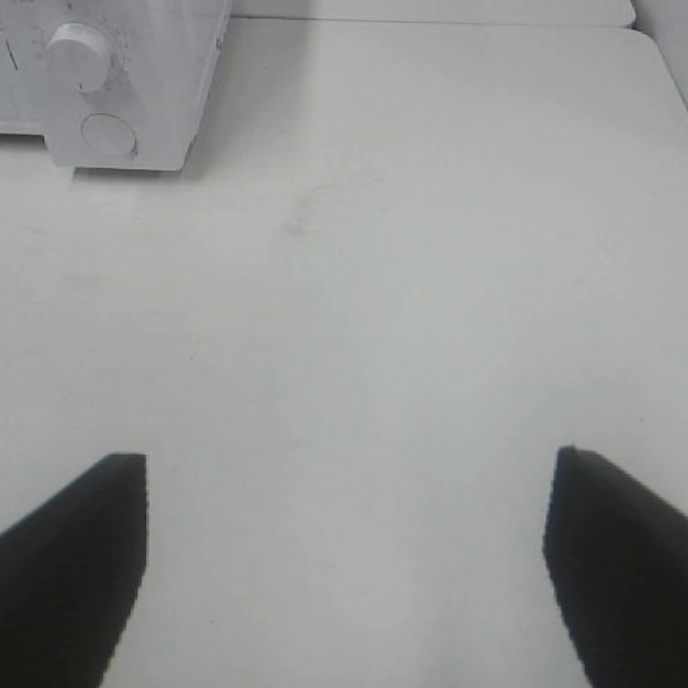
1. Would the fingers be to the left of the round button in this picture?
no
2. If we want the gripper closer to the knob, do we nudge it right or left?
left
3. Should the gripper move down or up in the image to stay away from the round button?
down
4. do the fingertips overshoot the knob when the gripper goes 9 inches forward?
no
